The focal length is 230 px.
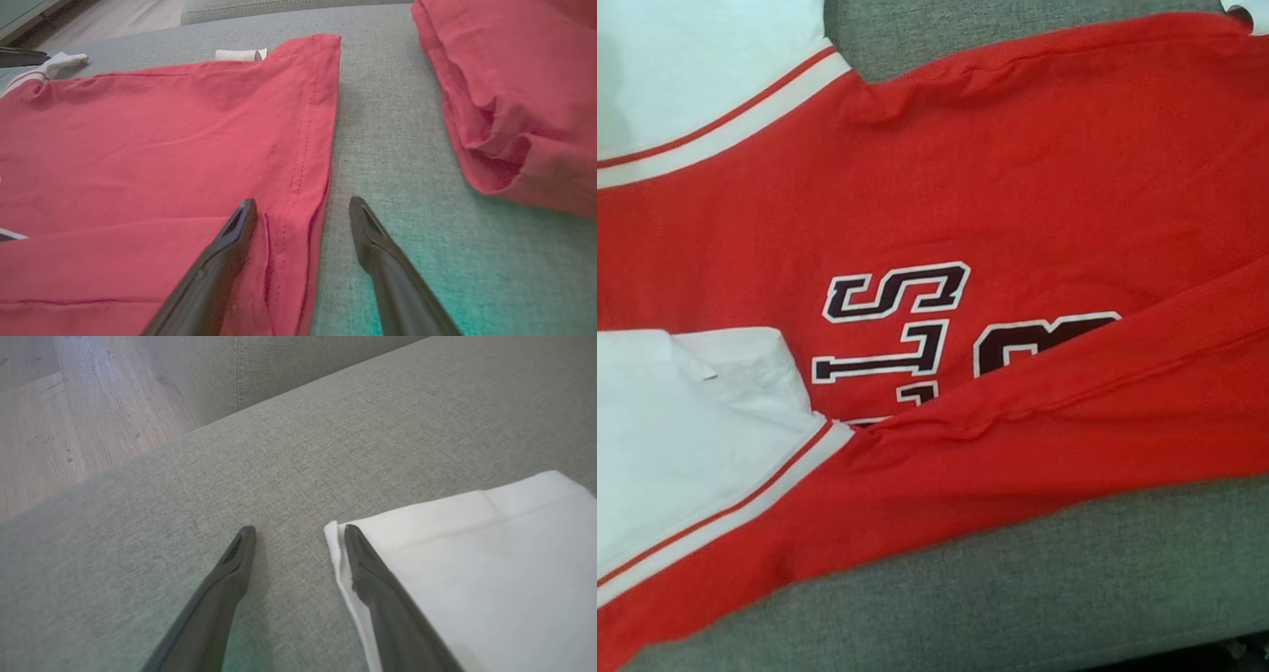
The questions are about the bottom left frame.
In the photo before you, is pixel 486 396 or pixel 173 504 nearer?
pixel 173 504

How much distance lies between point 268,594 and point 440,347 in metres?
0.231

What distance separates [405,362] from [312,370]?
131 mm

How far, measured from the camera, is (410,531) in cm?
10.2

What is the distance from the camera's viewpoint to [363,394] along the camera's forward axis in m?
0.148

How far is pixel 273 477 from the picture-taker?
0.395 ft

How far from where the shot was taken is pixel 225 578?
0.243 feet

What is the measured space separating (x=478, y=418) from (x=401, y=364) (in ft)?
0.229

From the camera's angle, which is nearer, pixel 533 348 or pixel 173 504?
pixel 173 504

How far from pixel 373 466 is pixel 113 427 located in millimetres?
692

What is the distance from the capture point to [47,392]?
57.5 cm

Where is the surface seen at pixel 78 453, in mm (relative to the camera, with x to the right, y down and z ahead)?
(-527, -145, 522)

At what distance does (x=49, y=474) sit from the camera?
49.6 cm

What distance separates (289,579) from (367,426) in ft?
0.326

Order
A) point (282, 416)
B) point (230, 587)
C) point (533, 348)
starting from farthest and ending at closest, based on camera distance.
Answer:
point (533, 348), point (282, 416), point (230, 587)

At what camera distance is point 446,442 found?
0.417 feet

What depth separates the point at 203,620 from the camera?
61 mm

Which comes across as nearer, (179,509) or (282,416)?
(179,509)

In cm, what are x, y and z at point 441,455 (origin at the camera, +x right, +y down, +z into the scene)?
(7.7, -3.2, 12.2)

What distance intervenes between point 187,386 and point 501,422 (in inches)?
13.75

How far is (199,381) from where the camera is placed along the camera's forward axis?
0.902 feet

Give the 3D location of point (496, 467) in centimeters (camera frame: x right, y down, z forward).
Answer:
(10.6, -2.5, 11.8)

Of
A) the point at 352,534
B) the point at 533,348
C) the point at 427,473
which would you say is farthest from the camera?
the point at 533,348
